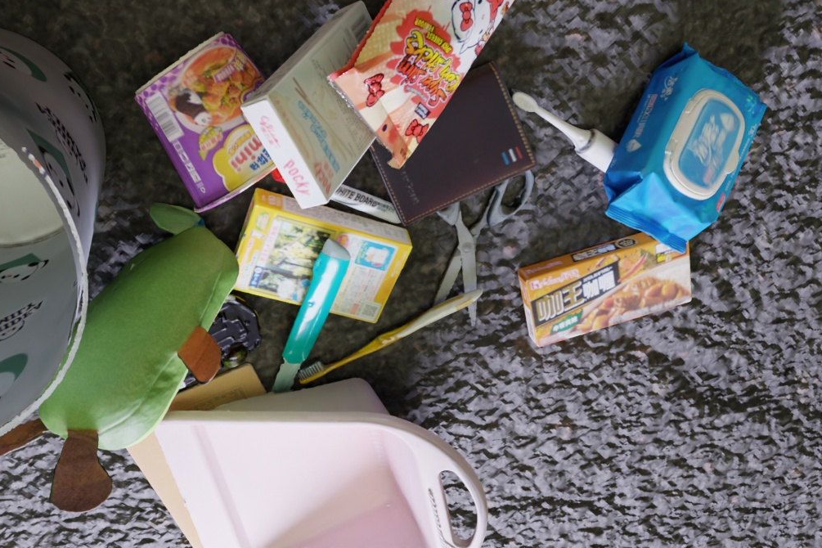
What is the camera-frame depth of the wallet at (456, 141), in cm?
61.8
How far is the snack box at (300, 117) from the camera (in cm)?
54.1
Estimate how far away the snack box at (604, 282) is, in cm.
69.9
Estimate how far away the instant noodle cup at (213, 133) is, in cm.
55.8
